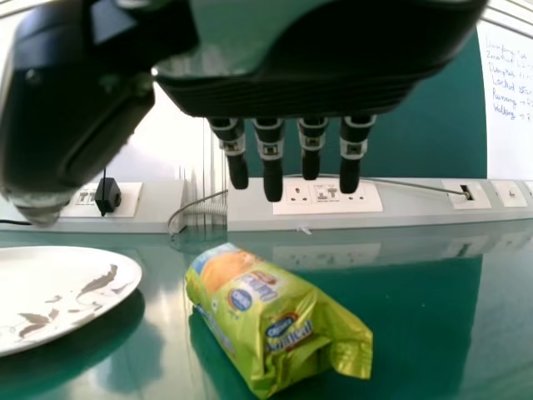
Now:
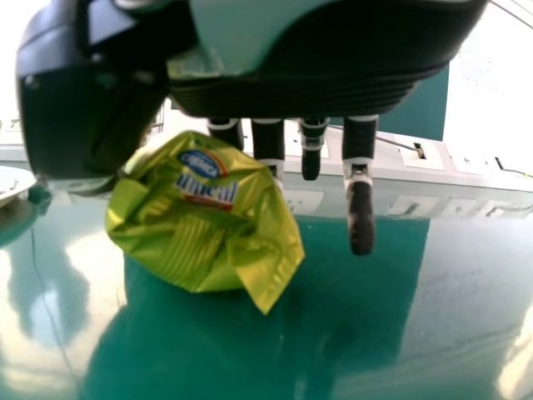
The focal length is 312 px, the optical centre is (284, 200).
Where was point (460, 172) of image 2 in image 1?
[506, 208]
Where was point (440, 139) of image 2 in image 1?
[485, 176]
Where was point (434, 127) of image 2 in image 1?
[477, 165]
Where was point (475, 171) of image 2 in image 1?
[521, 204]
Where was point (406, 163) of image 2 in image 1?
[455, 207]
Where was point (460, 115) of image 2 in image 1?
[501, 149]
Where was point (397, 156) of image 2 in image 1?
[446, 201]
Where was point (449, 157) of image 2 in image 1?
[495, 194]
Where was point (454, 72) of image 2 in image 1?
[490, 109]
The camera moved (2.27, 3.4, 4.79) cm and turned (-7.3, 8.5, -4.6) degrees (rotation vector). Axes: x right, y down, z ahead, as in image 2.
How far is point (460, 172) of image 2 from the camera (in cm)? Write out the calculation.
Same point in image 1: (506, 208)
Lens distortion: too large to triangulate
Depth ~ 64.3 cm
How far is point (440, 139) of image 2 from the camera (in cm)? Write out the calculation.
Same point in image 1: (485, 176)
Lens distortion: too large to triangulate
Depth ~ 71.8 cm
